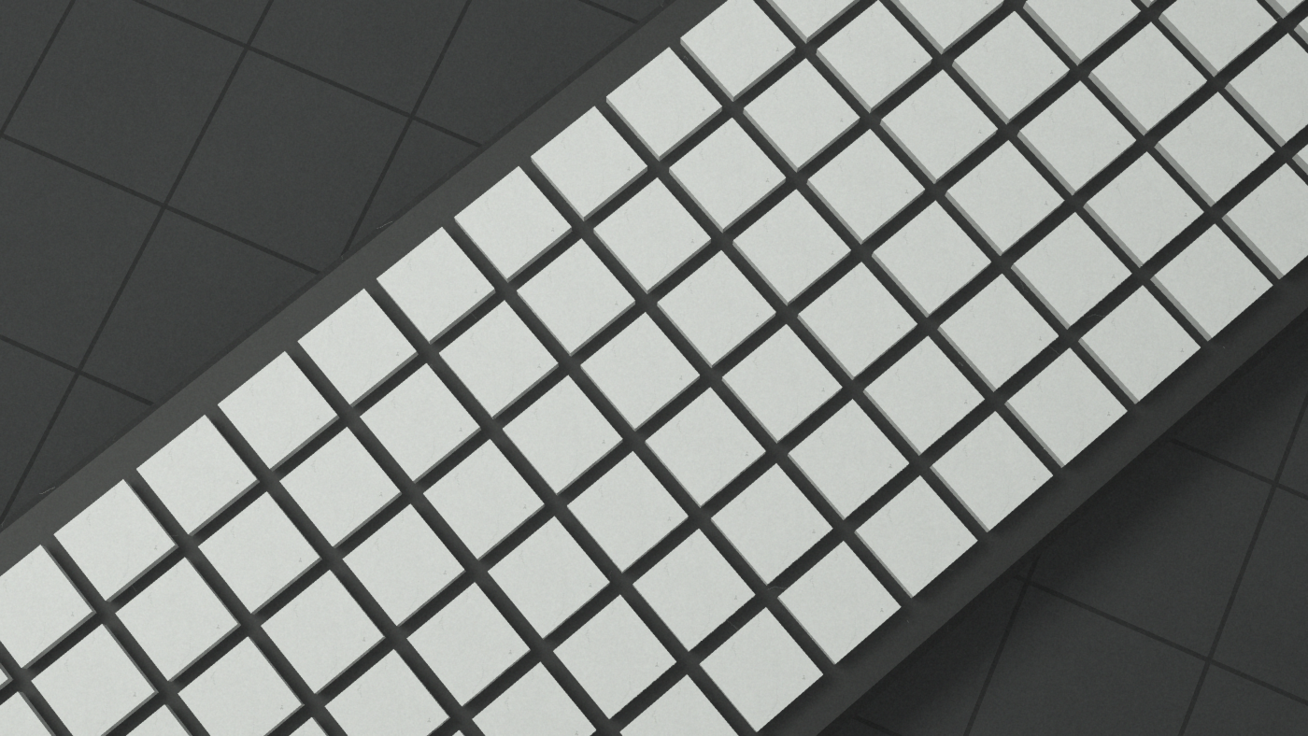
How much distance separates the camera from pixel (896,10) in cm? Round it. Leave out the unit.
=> 38
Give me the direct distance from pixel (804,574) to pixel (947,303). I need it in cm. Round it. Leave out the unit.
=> 6
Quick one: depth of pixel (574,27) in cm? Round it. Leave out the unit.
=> 39
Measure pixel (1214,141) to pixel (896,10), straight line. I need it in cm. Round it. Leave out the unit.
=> 7
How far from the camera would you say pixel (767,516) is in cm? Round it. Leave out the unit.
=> 35
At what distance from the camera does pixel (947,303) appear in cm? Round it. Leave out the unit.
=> 37
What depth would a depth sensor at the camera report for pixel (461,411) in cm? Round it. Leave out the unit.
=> 36
